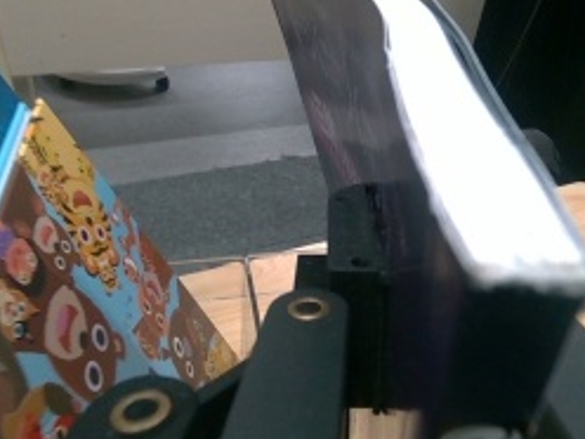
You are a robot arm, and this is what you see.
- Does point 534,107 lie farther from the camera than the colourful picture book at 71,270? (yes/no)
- Yes.
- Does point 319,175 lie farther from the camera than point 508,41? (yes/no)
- Yes.
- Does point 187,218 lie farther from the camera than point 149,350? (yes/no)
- Yes.
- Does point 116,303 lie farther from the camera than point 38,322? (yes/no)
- Yes.
